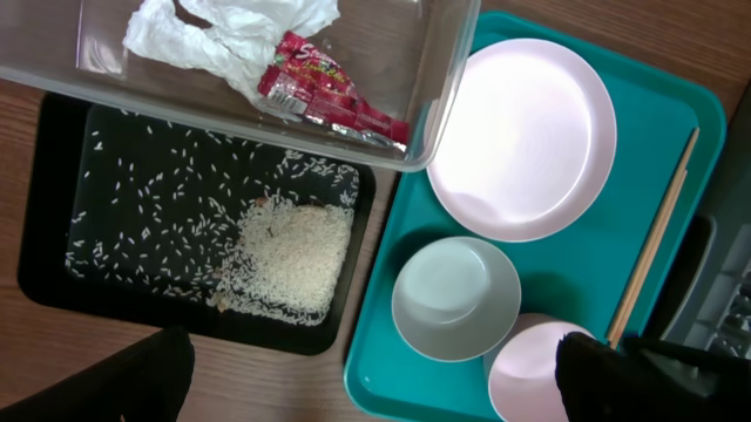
Sideways and up-down adjustment to point the claw at the shallow bowl at pixel 529,369? 0.161m to the right, 0.251m down
Is it a move to the right to line the TCP up with the napkins at pixel 223,28? no
how far forward must the claw go to be level with the napkins at pixel 223,28 ~0.256m
Distance the end effector must still advance to draw level with the shallow bowl at pixel 529,369? ~0.214m
